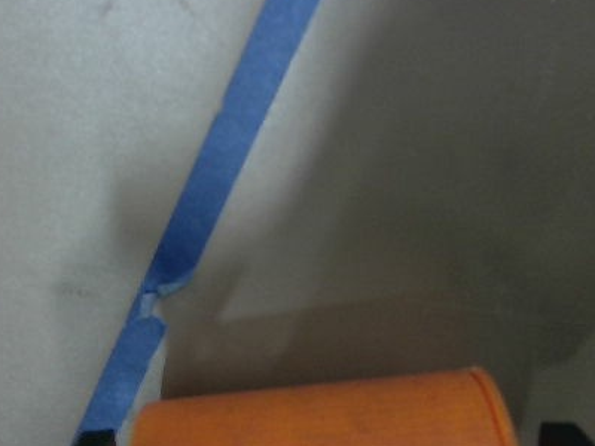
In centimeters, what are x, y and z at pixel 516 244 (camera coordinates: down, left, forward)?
(0.5, -5.1, 16.2)

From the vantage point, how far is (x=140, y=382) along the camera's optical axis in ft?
0.573

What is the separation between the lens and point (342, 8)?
0.138 meters

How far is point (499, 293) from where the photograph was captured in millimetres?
168

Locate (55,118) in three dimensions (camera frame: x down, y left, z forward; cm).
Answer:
(-2.2, 5.2, 14.5)

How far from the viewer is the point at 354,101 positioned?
0.479 ft

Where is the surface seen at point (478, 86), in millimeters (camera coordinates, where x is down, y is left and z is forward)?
(-29, -38, 146)

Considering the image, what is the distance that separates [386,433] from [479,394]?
2.2 cm

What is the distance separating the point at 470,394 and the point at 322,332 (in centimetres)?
3.8

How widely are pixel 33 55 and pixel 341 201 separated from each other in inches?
2.86

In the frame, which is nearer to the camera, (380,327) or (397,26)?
(397,26)

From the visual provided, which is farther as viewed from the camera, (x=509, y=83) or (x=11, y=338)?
(x=11, y=338)

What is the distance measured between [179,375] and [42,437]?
0.138 feet

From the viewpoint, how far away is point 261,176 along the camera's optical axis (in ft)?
0.500

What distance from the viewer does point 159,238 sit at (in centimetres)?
15.8

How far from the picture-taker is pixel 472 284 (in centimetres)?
16.6

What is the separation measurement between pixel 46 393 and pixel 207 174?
73mm

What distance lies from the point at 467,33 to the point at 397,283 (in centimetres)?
5.9

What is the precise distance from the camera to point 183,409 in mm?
152

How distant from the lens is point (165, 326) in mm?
168

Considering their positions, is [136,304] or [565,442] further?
[136,304]
